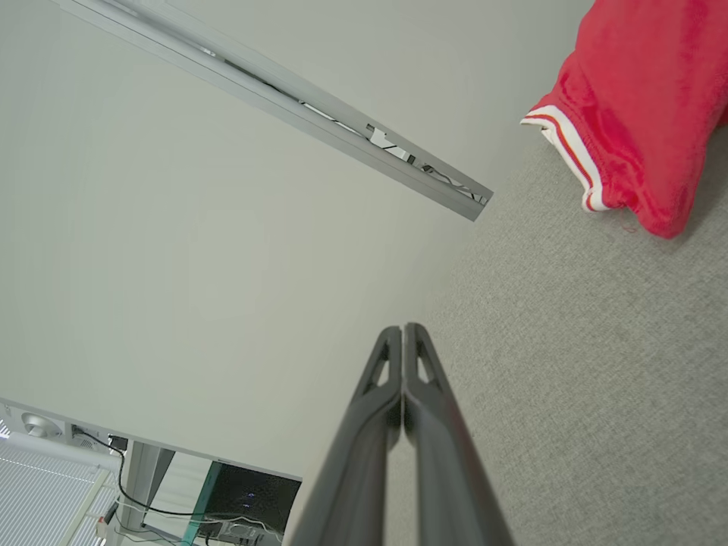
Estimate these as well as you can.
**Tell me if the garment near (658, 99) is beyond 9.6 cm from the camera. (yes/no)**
yes

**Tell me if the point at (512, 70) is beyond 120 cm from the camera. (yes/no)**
no

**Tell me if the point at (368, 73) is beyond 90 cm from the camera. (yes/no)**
no

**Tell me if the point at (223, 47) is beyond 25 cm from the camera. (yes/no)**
yes

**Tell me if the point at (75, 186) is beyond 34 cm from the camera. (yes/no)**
yes

